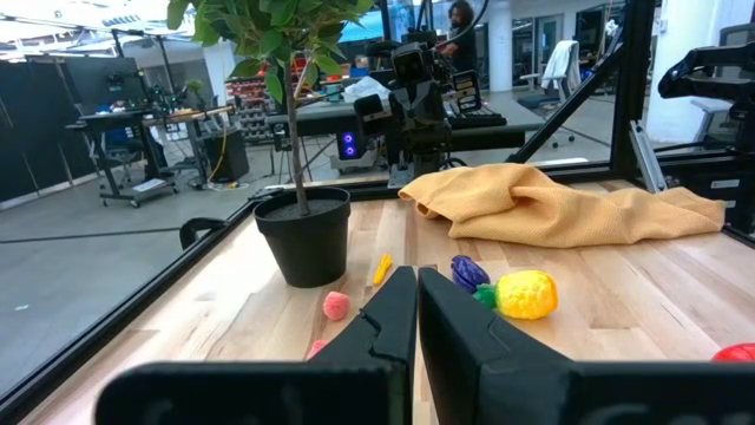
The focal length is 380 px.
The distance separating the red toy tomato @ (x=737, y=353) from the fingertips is 13 inches.
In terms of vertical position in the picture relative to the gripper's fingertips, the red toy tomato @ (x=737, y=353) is further down.
